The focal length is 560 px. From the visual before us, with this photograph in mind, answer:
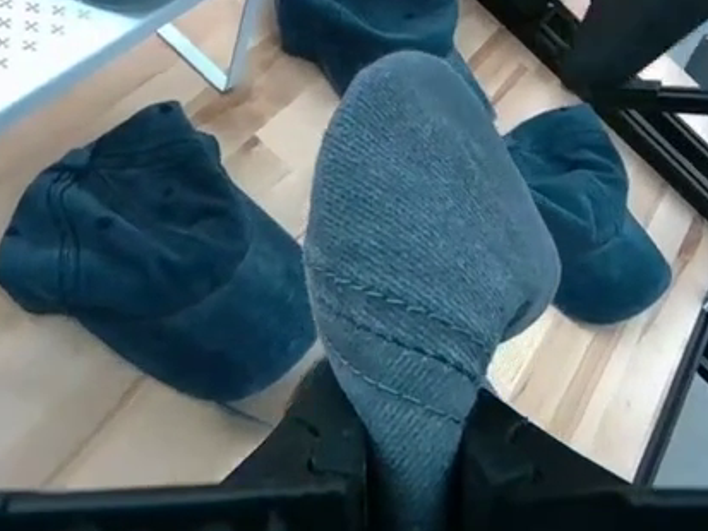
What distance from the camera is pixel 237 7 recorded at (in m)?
0.506

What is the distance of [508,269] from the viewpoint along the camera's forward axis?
0.081 metres

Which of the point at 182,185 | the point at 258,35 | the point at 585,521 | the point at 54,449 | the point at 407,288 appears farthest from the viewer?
the point at 258,35

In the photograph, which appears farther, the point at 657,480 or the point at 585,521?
the point at 657,480

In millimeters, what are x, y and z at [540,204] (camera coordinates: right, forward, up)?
(164, 491, 53)

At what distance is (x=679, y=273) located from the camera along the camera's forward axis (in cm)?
60.9

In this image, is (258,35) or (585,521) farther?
(258,35)

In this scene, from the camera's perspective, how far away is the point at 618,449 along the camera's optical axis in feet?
1.650

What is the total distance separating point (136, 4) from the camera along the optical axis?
0.939ft

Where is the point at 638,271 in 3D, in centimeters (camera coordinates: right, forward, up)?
(26.8, 52.6, -0.6)

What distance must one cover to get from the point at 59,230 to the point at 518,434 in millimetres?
368

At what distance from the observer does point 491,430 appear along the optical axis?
2.83 inches

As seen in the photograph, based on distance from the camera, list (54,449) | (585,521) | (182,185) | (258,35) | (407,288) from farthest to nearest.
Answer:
(258,35) → (182,185) → (54,449) → (407,288) → (585,521)

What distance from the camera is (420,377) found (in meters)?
0.071

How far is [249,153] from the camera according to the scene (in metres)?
0.463

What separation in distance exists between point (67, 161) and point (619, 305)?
484 mm

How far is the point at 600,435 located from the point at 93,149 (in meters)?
0.488

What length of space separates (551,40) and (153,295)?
0.524 metres

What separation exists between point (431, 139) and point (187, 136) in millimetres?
344

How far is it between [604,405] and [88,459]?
17.13 inches

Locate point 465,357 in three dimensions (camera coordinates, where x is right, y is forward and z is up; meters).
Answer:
(0.015, 0.074, -0.012)

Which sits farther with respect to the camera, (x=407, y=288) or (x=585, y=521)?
(x=407, y=288)

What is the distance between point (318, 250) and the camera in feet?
0.255
